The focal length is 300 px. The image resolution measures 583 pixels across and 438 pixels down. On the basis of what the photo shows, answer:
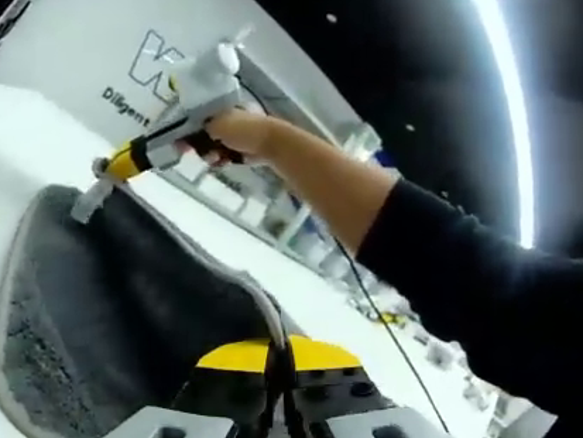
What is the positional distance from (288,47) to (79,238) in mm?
3257

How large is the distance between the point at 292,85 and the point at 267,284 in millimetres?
2928

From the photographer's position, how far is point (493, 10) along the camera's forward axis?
3.690 feet

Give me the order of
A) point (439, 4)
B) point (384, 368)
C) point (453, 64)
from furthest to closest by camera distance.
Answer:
point (453, 64)
point (439, 4)
point (384, 368)

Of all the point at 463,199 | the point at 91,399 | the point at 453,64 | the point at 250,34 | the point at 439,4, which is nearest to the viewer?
the point at 91,399

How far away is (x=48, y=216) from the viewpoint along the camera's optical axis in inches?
7.94

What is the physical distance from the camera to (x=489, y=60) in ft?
5.877

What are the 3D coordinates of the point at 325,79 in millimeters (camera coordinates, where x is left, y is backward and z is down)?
(-420, -3286, -1645)

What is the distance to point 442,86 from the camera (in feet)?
7.975

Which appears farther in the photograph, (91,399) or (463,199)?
(463,199)

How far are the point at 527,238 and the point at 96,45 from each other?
17.980 ft

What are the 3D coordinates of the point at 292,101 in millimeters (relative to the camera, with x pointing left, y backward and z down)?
(-19, -2427, -1004)

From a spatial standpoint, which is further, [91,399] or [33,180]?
[33,180]

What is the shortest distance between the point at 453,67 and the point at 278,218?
2505mm

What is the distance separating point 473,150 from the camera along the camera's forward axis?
2984 millimetres

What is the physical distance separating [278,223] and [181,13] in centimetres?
252.8

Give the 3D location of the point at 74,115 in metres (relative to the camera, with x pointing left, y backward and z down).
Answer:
(1.845, -1.948, -0.869)

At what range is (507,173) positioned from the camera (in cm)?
288.3

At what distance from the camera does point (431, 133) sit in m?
3.215

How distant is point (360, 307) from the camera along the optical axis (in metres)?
1.260

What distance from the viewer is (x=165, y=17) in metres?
2.076

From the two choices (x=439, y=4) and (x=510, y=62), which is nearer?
(x=510, y=62)

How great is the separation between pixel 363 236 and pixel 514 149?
3.264m
